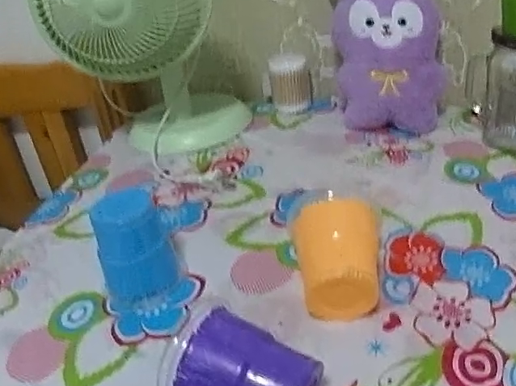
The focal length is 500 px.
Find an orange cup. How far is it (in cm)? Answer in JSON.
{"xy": [336, 232], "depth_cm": 35.2}
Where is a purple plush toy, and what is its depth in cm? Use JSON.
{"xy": [386, 27], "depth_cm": 53.4}
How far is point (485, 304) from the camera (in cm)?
34.5
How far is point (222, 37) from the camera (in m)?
0.693
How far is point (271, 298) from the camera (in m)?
0.396
